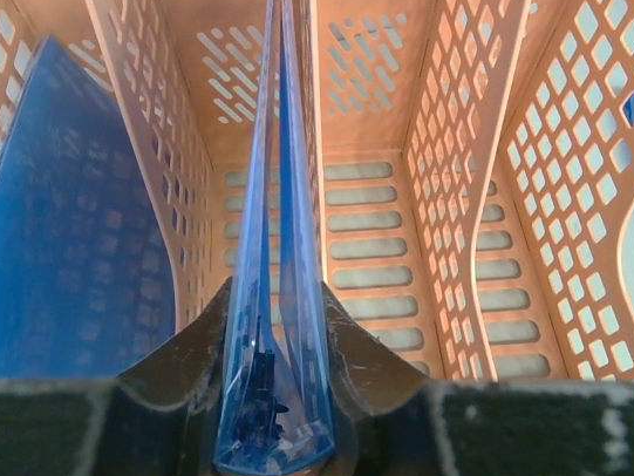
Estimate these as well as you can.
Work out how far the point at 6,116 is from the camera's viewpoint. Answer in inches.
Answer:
9.8 inches.
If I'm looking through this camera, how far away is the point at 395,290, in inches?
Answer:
14.5 inches.
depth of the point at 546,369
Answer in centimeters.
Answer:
34.4 centimeters.
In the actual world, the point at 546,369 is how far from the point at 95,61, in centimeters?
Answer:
35.6 centimeters.
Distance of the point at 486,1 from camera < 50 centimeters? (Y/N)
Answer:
Y.
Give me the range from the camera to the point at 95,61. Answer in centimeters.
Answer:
30.9 centimeters.
